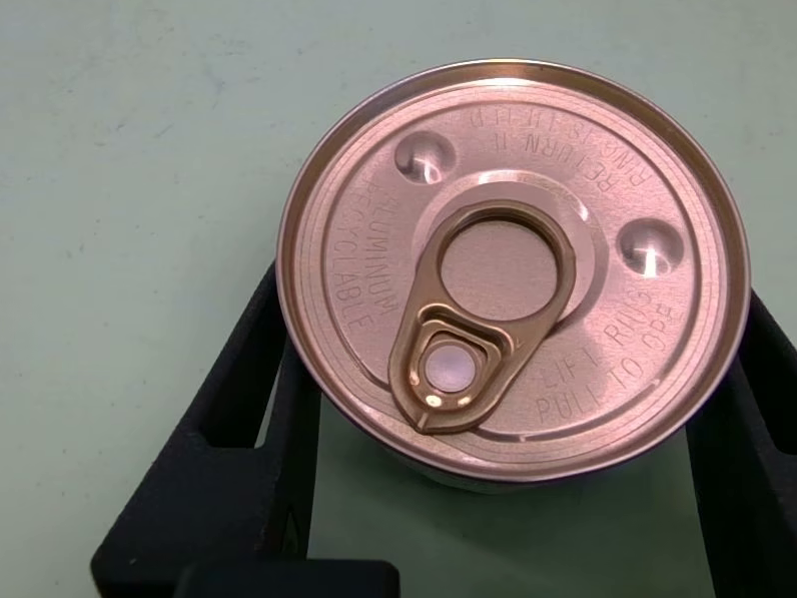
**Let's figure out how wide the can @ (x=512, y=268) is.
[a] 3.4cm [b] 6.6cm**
b

